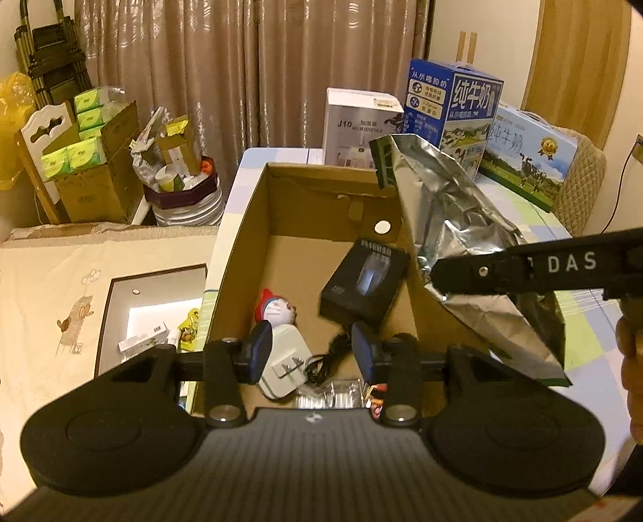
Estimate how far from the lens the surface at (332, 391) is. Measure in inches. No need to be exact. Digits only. 11
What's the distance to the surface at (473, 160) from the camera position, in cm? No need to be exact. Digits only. 58
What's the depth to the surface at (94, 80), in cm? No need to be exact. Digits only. 115
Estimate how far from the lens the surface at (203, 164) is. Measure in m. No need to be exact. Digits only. 1.11
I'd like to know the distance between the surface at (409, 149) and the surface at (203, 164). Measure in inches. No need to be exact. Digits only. 44
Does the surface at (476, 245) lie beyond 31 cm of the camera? no
